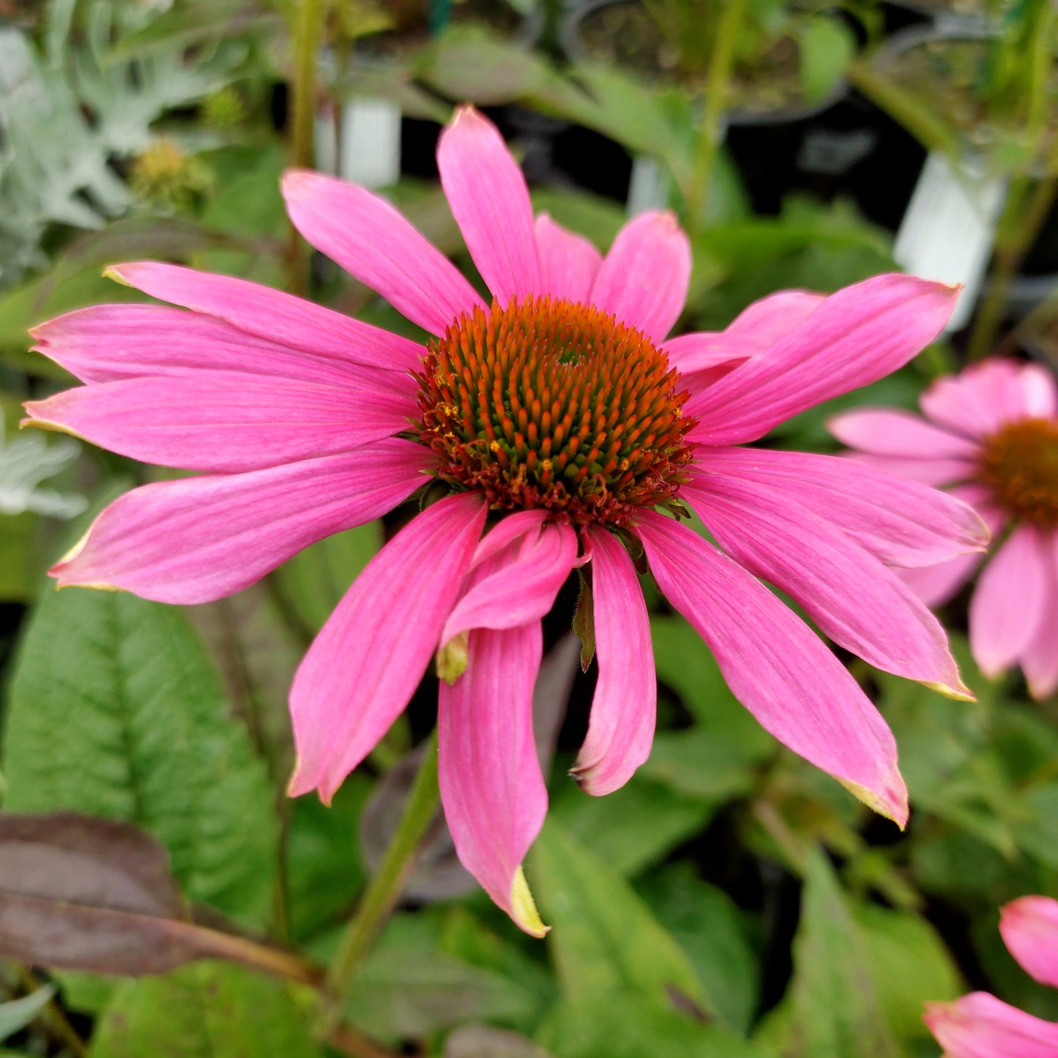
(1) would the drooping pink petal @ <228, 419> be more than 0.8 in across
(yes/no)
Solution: no
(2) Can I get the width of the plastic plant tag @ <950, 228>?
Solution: about 1.0 in
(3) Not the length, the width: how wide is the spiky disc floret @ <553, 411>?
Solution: about 1.2 in
